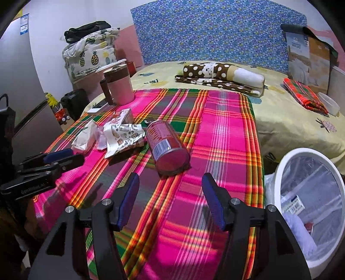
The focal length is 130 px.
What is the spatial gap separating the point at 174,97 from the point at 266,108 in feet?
1.26

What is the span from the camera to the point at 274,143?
1.302 ft

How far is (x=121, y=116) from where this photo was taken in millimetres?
299

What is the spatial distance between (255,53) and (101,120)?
1.38m

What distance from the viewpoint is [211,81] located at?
2.079ft

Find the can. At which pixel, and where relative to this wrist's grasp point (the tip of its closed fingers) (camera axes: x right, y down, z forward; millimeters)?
(167, 147), offset (-3, -31, 42)

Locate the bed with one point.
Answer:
(291,123)

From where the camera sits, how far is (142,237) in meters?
0.13

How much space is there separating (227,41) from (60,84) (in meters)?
1.72

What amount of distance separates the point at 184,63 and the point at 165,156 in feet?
4.15

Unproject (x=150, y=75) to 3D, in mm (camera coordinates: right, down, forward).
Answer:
(-141, -536, 953)

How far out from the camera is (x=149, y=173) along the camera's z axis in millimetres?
208

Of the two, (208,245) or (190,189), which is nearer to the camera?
(208,245)

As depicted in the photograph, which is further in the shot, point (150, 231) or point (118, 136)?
point (118, 136)

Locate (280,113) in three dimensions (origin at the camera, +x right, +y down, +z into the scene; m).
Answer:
(0.459, -0.124, 0.388)

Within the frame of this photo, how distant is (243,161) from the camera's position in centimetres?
19.1

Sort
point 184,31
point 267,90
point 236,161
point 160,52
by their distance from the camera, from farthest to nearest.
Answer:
point 160,52 → point 184,31 → point 267,90 → point 236,161

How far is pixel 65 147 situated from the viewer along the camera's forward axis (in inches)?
11.93

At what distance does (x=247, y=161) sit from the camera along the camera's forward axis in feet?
0.62
